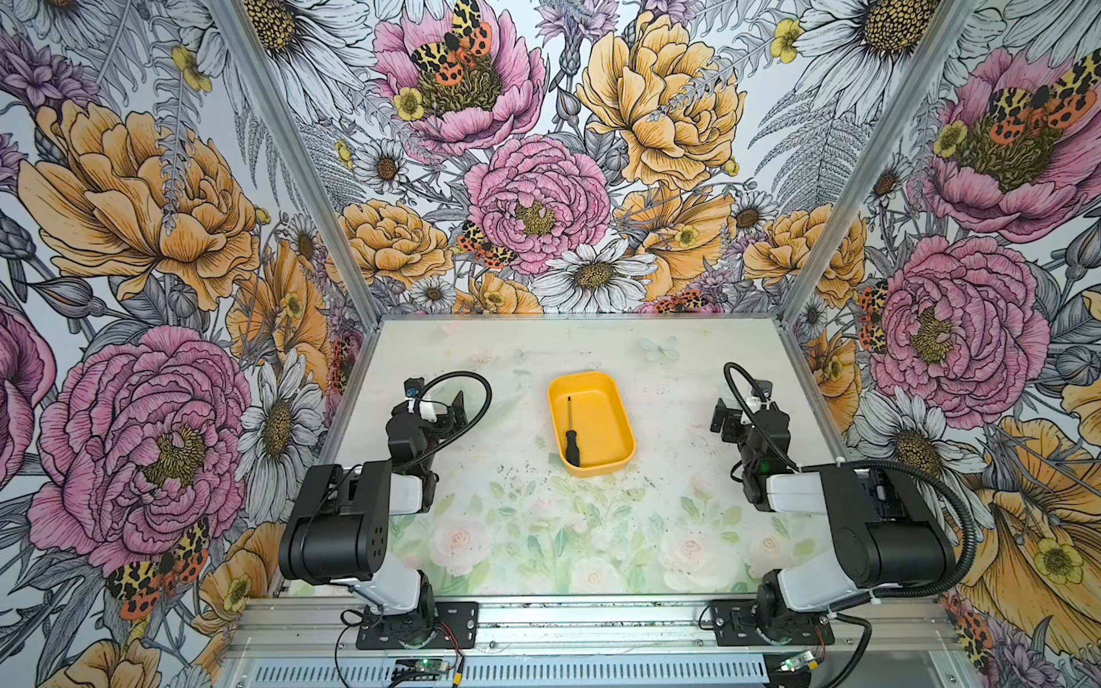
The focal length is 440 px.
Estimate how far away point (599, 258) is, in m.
1.133
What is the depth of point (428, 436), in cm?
81.2
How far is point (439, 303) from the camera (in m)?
1.254
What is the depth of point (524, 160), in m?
0.939
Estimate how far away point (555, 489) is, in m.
0.917
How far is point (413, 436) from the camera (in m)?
0.728
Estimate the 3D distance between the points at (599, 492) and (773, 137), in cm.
82.3
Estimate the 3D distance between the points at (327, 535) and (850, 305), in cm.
112.0
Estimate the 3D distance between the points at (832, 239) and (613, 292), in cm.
54.9
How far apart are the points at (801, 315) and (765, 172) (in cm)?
45.1
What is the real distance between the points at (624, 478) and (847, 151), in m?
0.844
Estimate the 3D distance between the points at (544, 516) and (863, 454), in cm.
72.6
